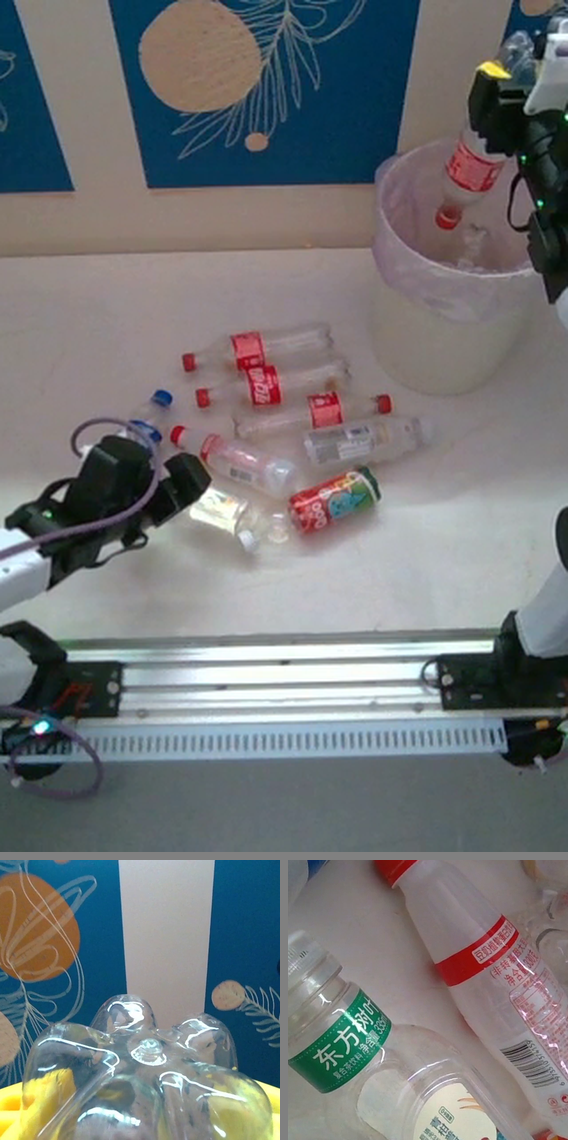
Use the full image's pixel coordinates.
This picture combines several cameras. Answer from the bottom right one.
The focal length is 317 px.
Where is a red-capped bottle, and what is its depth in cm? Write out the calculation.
Position in the image: (519, 1005)
Edges: (460, 1012), (538, 955)
Span in the image = sqrt((538 - 460)^2 + (1012 - 955)^2) = 97 px
Real span ≈ 5.1 cm
Depth = focal length * real span / span in the image = 317 * 5.1 / 97 = 16.7 cm
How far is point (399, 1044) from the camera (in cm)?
12.0
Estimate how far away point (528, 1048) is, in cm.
17.0
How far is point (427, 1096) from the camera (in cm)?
11.7
